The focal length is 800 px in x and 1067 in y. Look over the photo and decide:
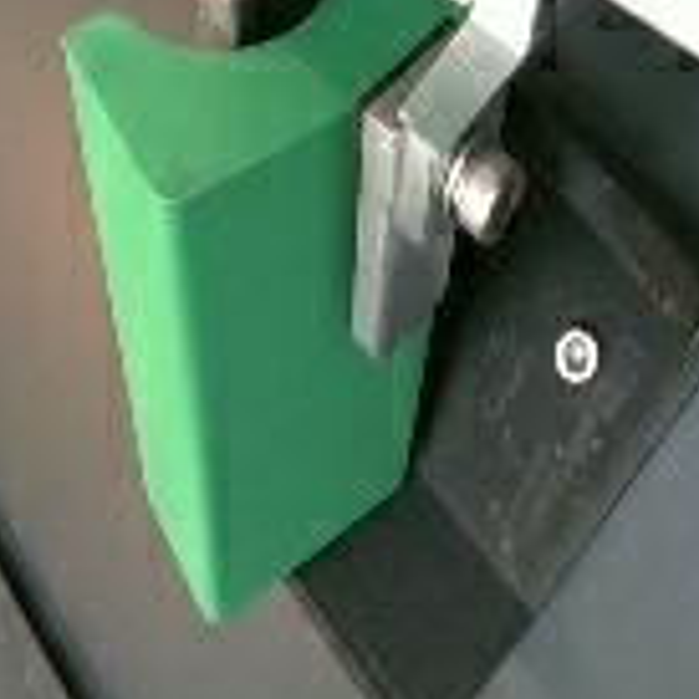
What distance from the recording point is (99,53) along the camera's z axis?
5.08 inches

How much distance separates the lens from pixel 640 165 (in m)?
0.19

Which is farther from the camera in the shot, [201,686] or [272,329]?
[201,686]

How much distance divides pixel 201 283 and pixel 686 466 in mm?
120

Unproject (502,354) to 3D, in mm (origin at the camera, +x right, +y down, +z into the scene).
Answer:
(37, 1, 198)

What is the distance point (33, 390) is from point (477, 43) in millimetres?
235

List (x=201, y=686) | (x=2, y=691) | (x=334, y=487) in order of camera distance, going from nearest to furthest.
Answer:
1. (x=334, y=487)
2. (x=201, y=686)
3. (x=2, y=691)

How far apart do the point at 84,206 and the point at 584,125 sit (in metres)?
0.17

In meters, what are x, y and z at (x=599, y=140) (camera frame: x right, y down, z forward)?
(0.057, -0.036, 0.187)

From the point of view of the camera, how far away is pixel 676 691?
7.41 inches

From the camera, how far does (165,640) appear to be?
27.2 centimetres

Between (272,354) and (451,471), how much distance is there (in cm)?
7.7

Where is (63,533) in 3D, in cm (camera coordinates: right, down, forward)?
(-11.0, 5.3, 29.7)

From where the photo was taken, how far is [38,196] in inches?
11.47

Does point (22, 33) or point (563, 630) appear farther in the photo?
point (22, 33)

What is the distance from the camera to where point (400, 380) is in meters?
0.18

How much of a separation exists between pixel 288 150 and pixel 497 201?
3.2 cm

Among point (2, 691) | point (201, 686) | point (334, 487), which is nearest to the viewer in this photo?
point (334, 487)

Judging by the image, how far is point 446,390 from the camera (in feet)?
0.68

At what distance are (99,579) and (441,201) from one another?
8.51 inches

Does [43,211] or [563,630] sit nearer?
[563,630]

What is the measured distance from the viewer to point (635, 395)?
183mm

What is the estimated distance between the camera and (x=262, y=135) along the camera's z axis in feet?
0.40
